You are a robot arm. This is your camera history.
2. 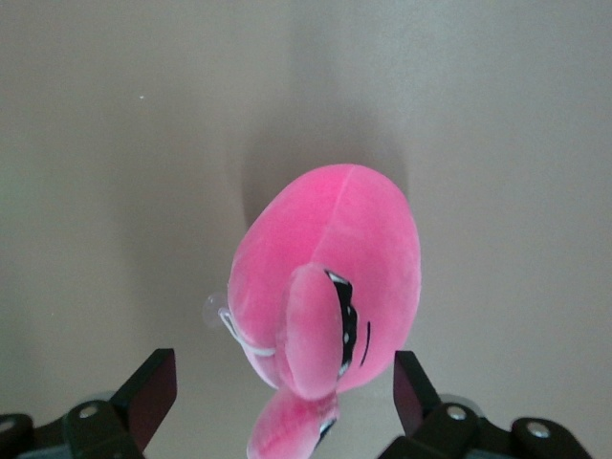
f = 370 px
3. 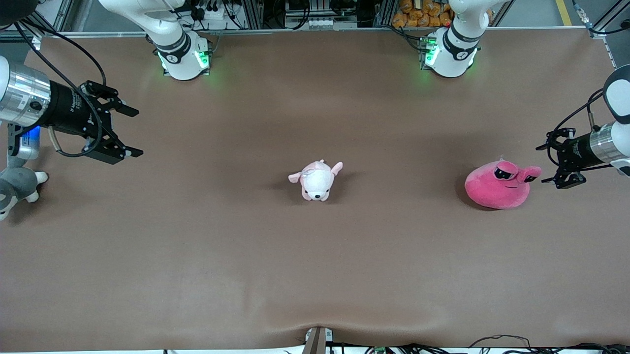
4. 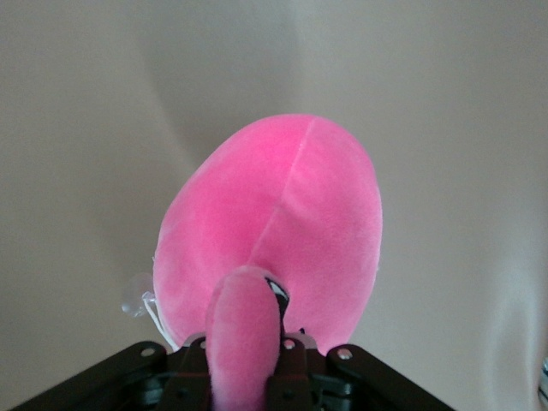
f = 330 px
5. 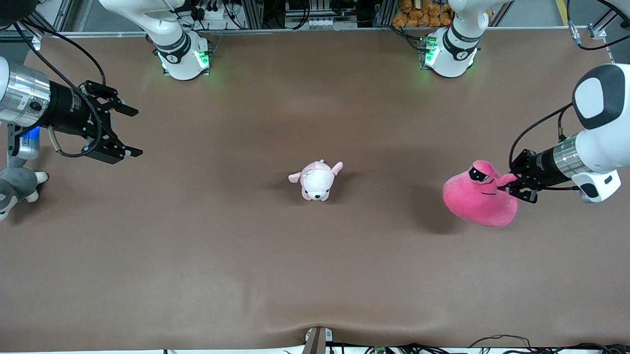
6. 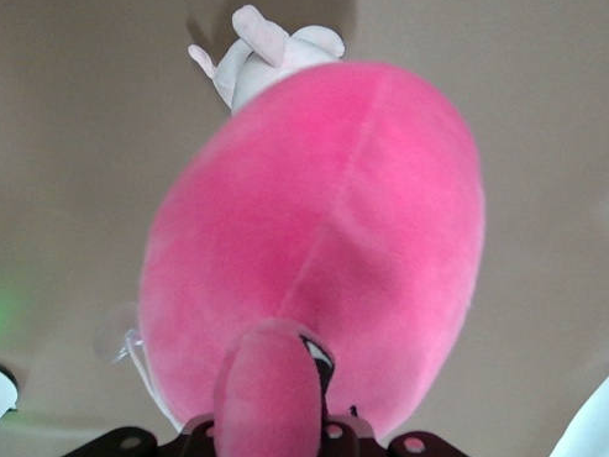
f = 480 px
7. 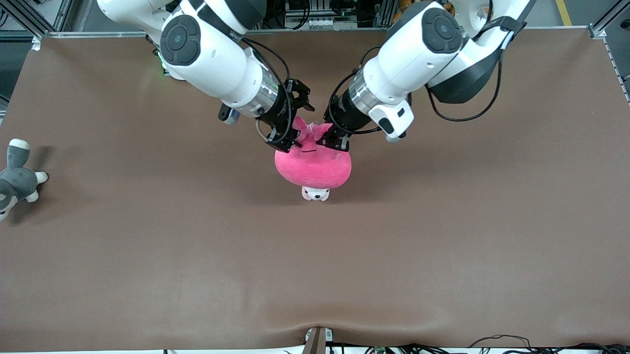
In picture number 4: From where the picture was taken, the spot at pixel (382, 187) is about 40.3 centimetres away.
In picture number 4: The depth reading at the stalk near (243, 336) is 10.5 centimetres.
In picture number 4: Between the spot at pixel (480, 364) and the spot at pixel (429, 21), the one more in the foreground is the spot at pixel (429, 21).
